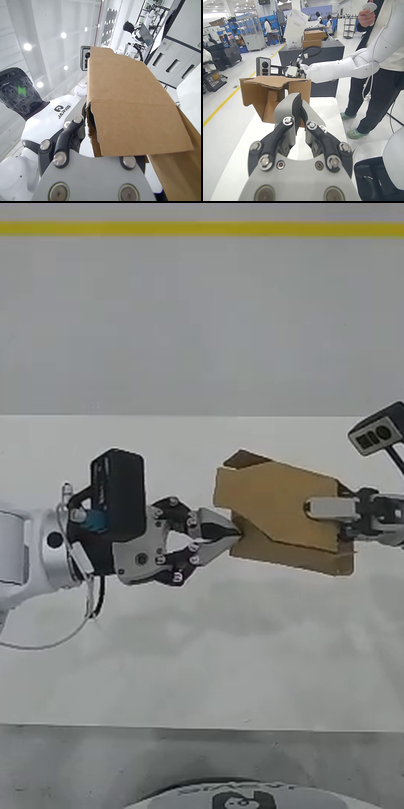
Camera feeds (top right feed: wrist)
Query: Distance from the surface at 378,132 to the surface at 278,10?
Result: 738.8 centimeters
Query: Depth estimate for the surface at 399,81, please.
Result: 57.1 centimeters
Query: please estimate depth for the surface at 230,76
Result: 288.7 centimeters
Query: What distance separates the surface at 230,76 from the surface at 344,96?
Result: 350.0 centimeters
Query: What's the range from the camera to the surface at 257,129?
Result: 54.8 centimeters
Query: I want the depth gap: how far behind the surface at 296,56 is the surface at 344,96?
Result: 66.7 centimeters
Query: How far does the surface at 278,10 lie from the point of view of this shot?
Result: 509.1 centimeters
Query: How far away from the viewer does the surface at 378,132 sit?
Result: 115.2 centimeters
